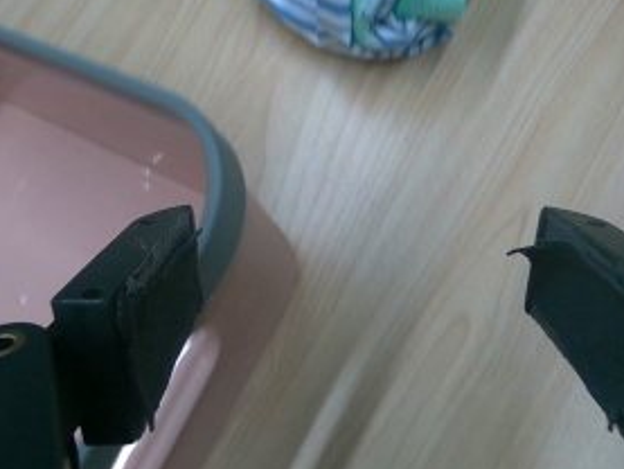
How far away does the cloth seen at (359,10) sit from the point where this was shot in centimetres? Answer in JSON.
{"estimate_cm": 19.6}

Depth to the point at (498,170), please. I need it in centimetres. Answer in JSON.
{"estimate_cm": 19.9}

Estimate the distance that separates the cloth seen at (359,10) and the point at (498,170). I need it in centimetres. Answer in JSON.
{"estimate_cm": 8.6}

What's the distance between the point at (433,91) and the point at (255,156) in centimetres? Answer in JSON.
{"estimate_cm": 8.8}

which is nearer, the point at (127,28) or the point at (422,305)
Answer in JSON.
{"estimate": "point at (422,305)"}

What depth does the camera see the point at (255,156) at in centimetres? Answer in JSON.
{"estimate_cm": 23.7}

